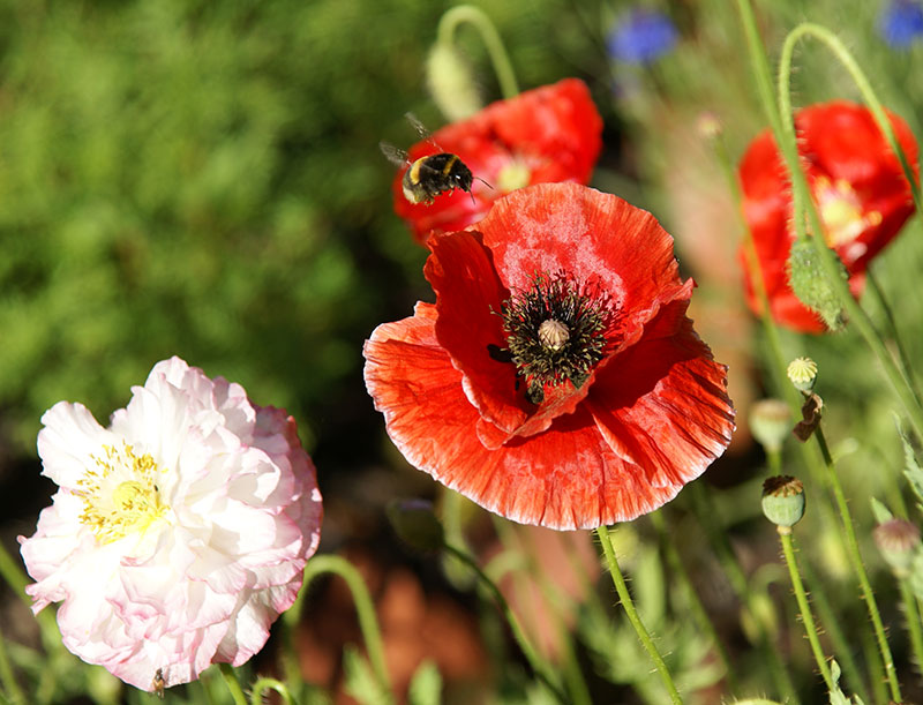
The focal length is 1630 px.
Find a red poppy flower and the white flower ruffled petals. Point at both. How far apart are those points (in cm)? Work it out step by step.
Red poppy flower: at (554, 364), depth ≈ 32.8 cm
White flower ruffled petals: at (172, 526), depth ≈ 30.8 cm
Difference in the image plane ≈ 7.9 cm
Depth difference = 32.8 - 30.8 = 2.0 cm
Straight-line distance = sqrt(difference in the image plane^2 + depth difference^2) = sqrt(7.9^2 + 2.0^2) = 8.1 cm
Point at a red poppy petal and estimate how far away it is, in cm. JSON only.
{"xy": [531, 463], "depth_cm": 30.1}
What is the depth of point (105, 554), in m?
0.307
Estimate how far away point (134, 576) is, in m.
0.297
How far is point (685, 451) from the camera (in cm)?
30.2
